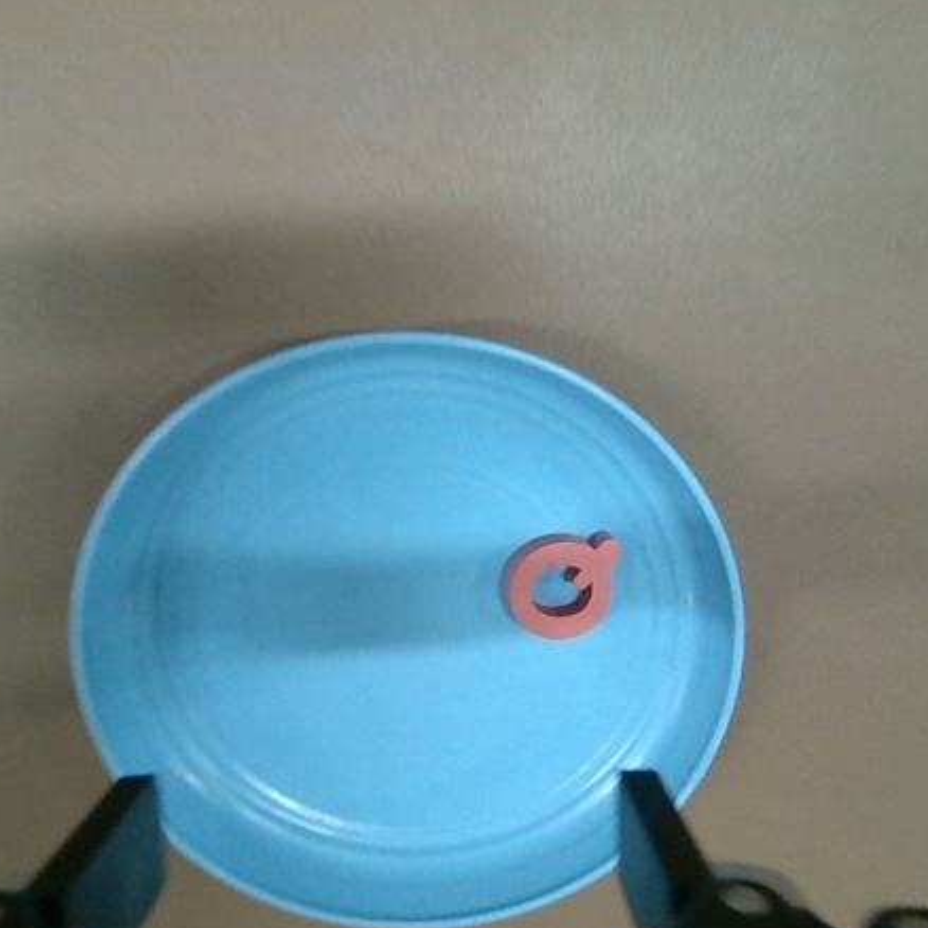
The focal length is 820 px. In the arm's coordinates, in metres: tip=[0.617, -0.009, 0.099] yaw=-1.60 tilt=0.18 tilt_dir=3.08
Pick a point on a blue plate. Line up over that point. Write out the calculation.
Blue plate: pixel (314, 611)
Spot straight below the gripper: (408, 590)
Offset right in the image ≈ -0.030 m
Offset up in the image ≈ -0.007 m
Image right, in the arm's axes = (cos(yaw), sin(yaw)) = (cos(-1.60), sin(-1.60)) = (-0.029, -1.000)
Image up, in the arm's axes = (-sin(yaw), cos(yaw)) = (1.000, -0.029)
Move = offset right × image right + offset up × image up = -0.030 × (-0.029, -1.000) + (-0.007) × (1.000, -0.029) = (-0.006, 0.030) m
New position = tip + move = (0.617, -0.009) + (-0.006, 0.030) = (0.611, 0.021) m
Length of the move = √((-0.006)² + 0.030²) = 0.031 m
Lined up already (within 0.02 m)? 0.031 ≥ 0.02, so no
